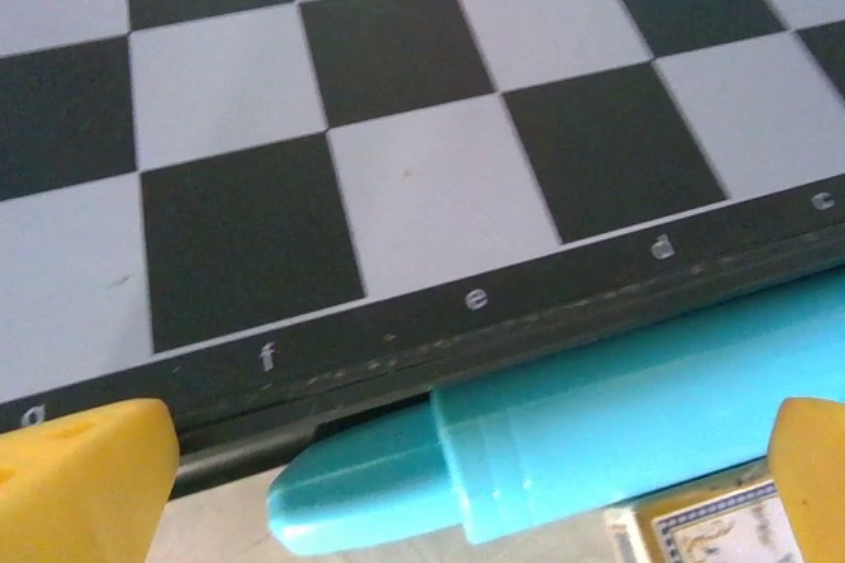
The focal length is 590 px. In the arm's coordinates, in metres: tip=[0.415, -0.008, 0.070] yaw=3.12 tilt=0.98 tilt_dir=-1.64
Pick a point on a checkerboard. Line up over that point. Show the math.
Checkerboard: pixel (448, 45)
Spot straight below the gripper: (464, 453)
Error right in the picture ≈ -0.005 m
Error up in the picture ≈ 0.089 m
Picture right, in the arm's axes = (cos(yaw), sin(yaw)) = (cos(3.12), sin(3.12)) = (-1.000, 0.022)
Picture up, in the arm's axes = (-sin(yaw), cos(yaw)) = (-0.022, -1.000)
Move = error right × picture right + error up × picture up = -0.005 × (-1.000, 0.022) + 0.089 × (-0.022, -1.000) = (0.003, -0.089) m
New position = tip + move = (0.415, -0.008) + (0.003, -0.089) = (0.418, -0.097) m
Length of the move = √(0.003² + (-0.089)²) = 0.089 m
Lined up before the move (within 0.02 m)? 0.089 ≥ 0.02, so no
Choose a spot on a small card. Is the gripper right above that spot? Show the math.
Small card: pixel (717, 530)
Spot straight below the gripper: (464, 453)
Error right in the picture ≈ 0.051 m
Error up in the picture ≈ -0.013 m
Picture right, in the arm's axes = (cos(yaw), sin(yaw)) = (cos(3.12), sin(3.12)) = (-1.000, 0.022)
Picture up, in the arm's axes = (-sin(yaw), cos(yaw)) = (-0.022, -1.000)
Move = error right × picture right + error up × picture up = 0.051 × (-1.000, 0.022) + (-0.013) × (-0.022, -1.000) = (-0.051, 0.014) m
New position = tip + move = (0.415, -0.008) + (-0.051, 0.014) = (0.364, 0.006) m
Length of the move = √((-0.051)² + 0.014²) = 0.053 m
Lined up (within 0.02 m)? 0.053 ≥ 0.02, so no
